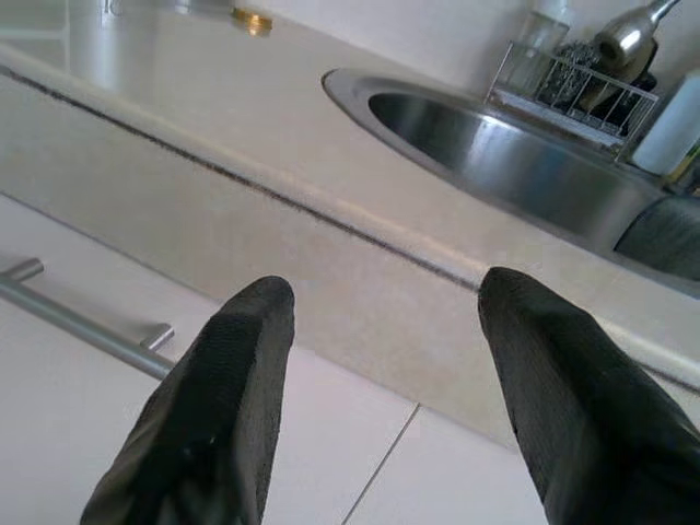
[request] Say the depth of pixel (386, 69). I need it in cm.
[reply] 59 centimetres
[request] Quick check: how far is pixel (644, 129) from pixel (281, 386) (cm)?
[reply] 65 centimetres
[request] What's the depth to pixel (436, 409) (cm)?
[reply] 21 centimetres
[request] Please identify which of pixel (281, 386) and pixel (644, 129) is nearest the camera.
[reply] Pixel (281, 386)
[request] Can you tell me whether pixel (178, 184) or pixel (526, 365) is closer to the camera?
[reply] Pixel (526, 365)
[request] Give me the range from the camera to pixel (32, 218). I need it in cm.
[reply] 24 centimetres
